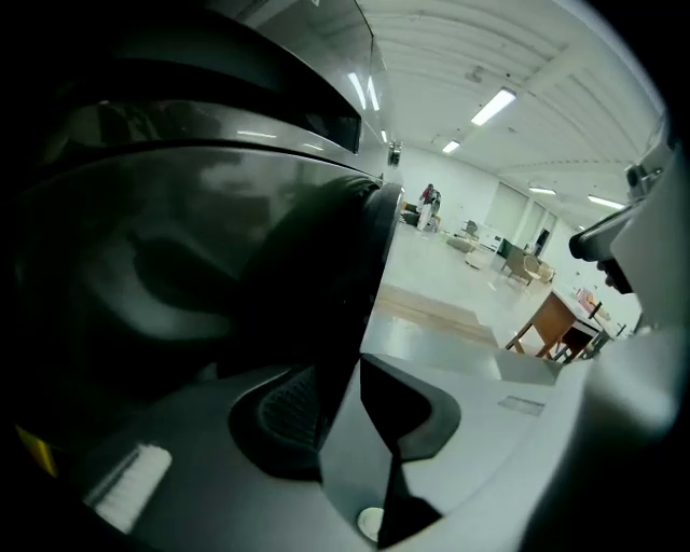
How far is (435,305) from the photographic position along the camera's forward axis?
1.363 m

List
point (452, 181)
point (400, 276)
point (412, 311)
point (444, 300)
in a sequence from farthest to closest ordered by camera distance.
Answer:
point (452, 181), point (400, 276), point (444, 300), point (412, 311)

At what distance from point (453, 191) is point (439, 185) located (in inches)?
19.72

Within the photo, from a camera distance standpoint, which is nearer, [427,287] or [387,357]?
[387,357]

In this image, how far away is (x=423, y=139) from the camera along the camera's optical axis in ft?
11.754

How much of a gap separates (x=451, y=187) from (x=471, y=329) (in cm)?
510.4

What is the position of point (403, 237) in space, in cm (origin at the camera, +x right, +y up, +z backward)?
(136.3, 86.8, -355.1)

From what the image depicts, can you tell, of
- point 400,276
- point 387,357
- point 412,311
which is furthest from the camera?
point 400,276

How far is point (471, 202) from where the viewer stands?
4250 mm

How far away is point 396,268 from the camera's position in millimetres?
2060

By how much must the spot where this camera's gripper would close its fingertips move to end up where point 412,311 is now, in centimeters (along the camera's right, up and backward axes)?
(53.4, -23.0, -111.2)

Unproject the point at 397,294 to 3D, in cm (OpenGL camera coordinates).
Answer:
(47.2, -17.3, -140.1)

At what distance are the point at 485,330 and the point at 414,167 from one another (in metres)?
5.076

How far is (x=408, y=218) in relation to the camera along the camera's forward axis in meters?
4.754

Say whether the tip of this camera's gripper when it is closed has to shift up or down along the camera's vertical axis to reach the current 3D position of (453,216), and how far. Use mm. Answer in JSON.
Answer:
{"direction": "up", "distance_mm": 2023}

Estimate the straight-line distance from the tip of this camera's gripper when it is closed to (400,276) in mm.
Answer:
1891

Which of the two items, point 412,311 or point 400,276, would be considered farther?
point 400,276

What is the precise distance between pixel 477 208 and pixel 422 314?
5476 millimetres

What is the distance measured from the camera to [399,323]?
1.064 m

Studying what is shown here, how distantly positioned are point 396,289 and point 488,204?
558.8cm

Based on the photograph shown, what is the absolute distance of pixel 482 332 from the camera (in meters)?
1.109

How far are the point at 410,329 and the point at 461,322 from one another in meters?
0.588

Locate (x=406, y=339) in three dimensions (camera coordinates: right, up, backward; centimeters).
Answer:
(39.3, -39.9, -94.4)

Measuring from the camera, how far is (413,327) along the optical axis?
1.054 metres

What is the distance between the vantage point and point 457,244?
3.644m

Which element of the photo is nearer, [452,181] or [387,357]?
[387,357]
